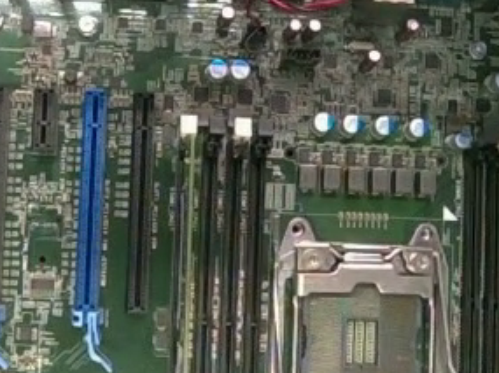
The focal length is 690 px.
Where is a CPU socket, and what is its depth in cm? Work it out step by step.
Position in the image: (361, 349)
Endpoints: (270, 340), (449, 340)
Span in the image = 449 − 270 = 179 px
True span ≈ 7.8 cm
Depth = focal length × true span / span in the image = 690 × 7.8 / 179 = 30.1 cm
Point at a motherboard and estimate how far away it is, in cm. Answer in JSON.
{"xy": [212, 232], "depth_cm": 29.4}
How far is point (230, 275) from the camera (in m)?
0.294
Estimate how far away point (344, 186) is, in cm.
29.9
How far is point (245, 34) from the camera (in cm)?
28.7
